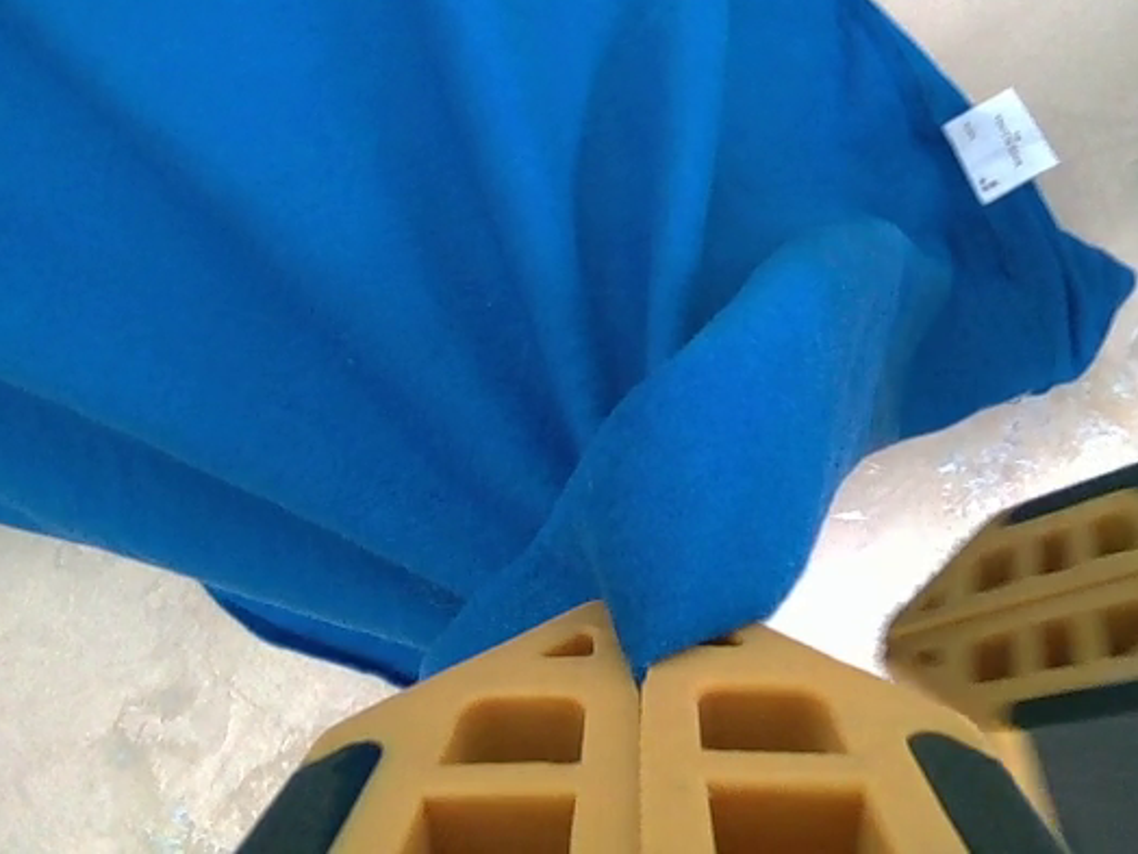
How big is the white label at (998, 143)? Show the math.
Actual size ≈ 3.5 cm
Edges: (976, 105), (1022, 186)
Apparent size = √((1022 - 976)² + (186 - 105)²) = 93 px
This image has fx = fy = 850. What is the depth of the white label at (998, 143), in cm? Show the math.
Depth = focal length · actual size / apparent size = 850 · 3.5 / 93 = 32.0 cm
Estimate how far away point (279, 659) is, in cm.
26.6
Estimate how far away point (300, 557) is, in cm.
25.2
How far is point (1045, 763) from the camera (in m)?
0.136
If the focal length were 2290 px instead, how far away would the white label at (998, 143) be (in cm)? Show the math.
Depth = focal length · actual size / apparent size = 2290 · 3.5 / 93 = 86.2 cm
